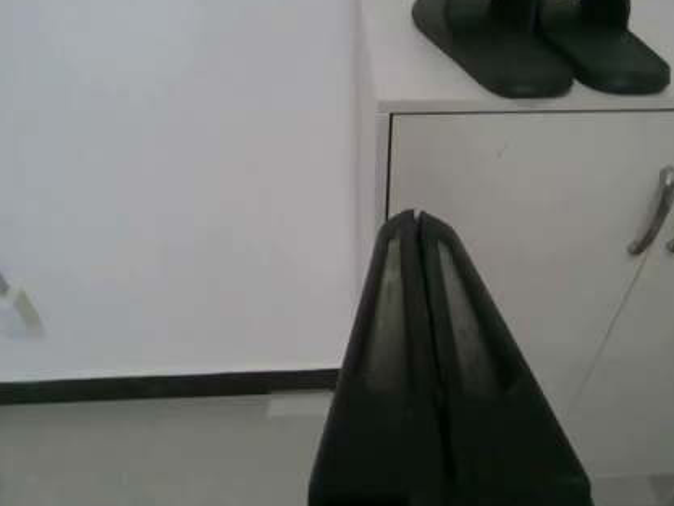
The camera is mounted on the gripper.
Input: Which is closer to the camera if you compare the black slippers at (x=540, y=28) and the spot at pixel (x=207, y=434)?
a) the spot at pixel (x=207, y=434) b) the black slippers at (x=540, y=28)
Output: b
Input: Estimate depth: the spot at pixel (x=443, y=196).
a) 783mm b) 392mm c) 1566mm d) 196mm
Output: b
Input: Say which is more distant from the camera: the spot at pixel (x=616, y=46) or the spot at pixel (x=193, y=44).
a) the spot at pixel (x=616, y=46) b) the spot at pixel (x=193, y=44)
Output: b
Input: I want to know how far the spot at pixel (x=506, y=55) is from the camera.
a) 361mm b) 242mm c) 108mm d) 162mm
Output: a
